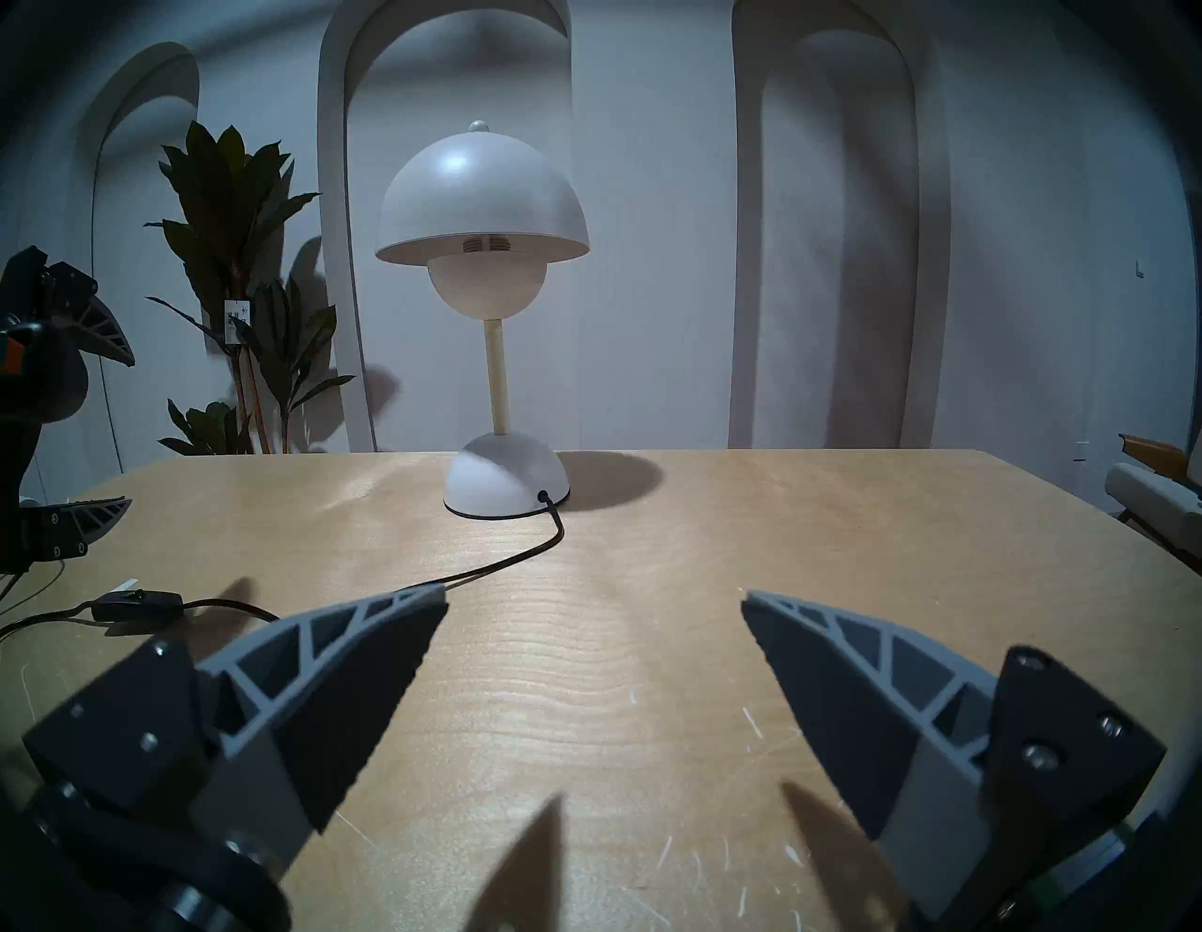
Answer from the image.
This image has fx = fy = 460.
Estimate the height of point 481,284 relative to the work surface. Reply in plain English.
It's 189 mm up.
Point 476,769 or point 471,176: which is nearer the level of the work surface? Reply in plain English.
Point 476,769 is lower.
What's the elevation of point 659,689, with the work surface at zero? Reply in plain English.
It's 0 mm up.
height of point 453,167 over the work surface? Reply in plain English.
Its height is 269 mm.
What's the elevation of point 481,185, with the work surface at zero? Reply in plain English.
It's 252 mm up.
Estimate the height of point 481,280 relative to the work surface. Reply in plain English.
Its height is 193 mm.
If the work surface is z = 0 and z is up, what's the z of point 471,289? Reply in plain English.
It's 186 mm up.
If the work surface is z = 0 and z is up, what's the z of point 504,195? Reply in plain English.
It's 245 mm up.
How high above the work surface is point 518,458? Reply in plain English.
It's 45 mm up.
